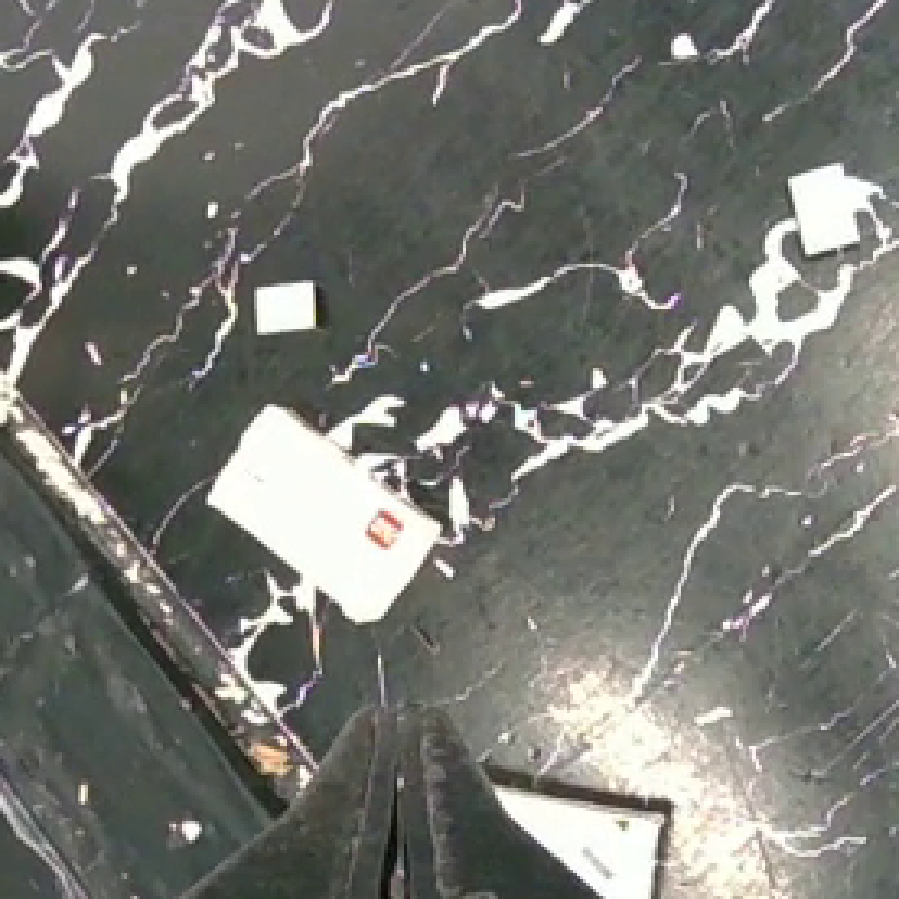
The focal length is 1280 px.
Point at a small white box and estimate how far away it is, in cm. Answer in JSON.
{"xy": [291, 483], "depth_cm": 32.9}
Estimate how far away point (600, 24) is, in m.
0.319
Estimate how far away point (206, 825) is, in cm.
36.4
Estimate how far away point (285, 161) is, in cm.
35.0
